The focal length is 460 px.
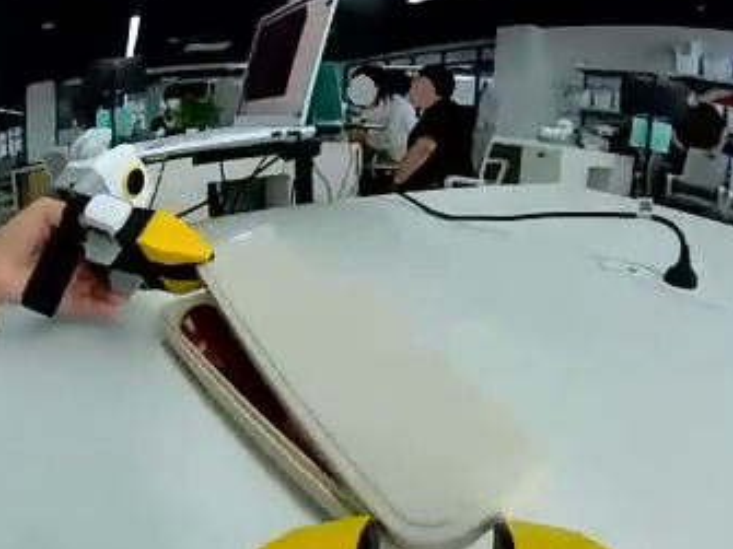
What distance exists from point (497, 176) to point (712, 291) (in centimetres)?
326.1

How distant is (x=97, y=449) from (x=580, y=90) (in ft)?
19.070

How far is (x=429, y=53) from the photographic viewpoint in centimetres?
584.2

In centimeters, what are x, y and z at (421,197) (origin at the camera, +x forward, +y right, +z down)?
(78.4, 9.2, -13.2)

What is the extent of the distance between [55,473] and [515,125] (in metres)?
5.982

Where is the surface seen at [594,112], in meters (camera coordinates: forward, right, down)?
(4.719, 2.587, -1.971)

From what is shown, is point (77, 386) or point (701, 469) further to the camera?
point (77, 386)

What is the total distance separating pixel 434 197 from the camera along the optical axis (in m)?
0.787

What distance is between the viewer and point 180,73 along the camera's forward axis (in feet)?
17.271

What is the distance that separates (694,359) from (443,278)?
220mm

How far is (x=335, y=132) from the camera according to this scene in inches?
73.10

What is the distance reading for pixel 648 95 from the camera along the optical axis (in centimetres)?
310.6

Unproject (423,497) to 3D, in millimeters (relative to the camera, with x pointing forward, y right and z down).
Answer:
(118, 15, 63)

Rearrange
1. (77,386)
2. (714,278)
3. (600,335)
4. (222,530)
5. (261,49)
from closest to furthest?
(222,530), (77,386), (600,335), (714,278), (261,49)

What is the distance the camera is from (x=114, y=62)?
325.6 cm

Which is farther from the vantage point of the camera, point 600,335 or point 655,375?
point 600,335

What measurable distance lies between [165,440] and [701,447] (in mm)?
259

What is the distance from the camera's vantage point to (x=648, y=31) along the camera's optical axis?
399.8 centimetres

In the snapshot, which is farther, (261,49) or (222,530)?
(261,49)

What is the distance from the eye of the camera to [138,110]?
375.8 centimetres

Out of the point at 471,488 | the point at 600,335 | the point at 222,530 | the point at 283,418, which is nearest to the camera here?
the point at 471,488

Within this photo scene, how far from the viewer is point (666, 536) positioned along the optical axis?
125 mm

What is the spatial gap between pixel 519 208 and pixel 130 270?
0.606m
